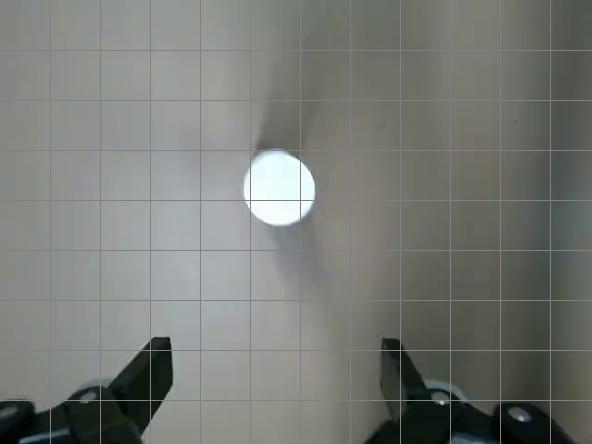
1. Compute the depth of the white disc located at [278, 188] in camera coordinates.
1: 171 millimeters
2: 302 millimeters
2
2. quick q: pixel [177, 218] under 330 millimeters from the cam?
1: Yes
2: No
2
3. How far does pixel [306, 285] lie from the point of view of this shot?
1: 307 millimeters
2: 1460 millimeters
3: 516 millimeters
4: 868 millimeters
3
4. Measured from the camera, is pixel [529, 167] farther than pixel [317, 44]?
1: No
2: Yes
2
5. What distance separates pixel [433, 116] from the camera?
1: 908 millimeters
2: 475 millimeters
2
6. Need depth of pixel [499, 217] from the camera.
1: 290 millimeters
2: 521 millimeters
2
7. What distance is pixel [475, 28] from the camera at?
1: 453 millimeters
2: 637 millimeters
1
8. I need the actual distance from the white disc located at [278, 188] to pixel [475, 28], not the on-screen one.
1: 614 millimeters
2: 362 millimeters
2
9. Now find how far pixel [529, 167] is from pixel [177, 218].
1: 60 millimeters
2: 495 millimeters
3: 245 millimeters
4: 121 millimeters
2
